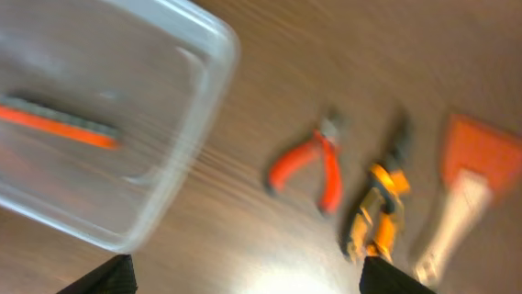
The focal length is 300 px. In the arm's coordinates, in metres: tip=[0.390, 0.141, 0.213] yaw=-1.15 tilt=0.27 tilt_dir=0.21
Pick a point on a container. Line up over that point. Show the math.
Container: pixel (121, 60)
Spot straight below the gripper: (232, 159)
Gap right in the image ~ -0.111 m
Gap up in the image ~ 0.100 m
Image right, in the arm's axes = (cos(yaw), sin(yaw)) = (cos(-1.15), sin(-1.15)) = (0.408, -0.913)
Image up, in the arm's axes = (-sin(yaw), cos(yaw)) = (0.913, 0.408)
Move = gap right * image right + gap up * image up = -0.111 * (0.408, -0.913) + 0.100 * (0.913, 0.408) = (0.046, 0.142) m
New position = tip + move = (0.390, 0.141) + (0.046, 0.142) = (0.436, 0.283) m
Length of the move = sqrt(0.046**2 + 0.142**2) = 0.149 m
Lined up before moving (within 0.02 m)? 0.149 >= 0.02, so no
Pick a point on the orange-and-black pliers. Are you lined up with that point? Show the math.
Orange-and-black pliers: pixel (318, 147)
Spot straight below the gripper: (232, 159)
Gap right in the image ~ 0.092 m
Gap up in the image ~ 0.014 m
Image right, in the arm's axes = (cos(yaw), sin(yaw)) = (cos(-1.15), sin(-1.15)) = (0.408, -0.913)
Image up, in the arm's axes = (-sin(yaw), cos(yaw)) = (0.913, 0.408)
Move = gap right * image right + gap up * image up = 0.092 * (0.408, -0.913) + 0.014 * (0.913, 0.408) = (0.050, -0.078) m
New position = tip + move = (0.390, 0.141) + (0.050, -0.078) = (0.440, 0.063) m
Length of the move = sqrt(0.050**2 + (-0.078)**2) = 0.093 m
Lined up (within 0.02 m)? 0.093 >= 0.02, so no
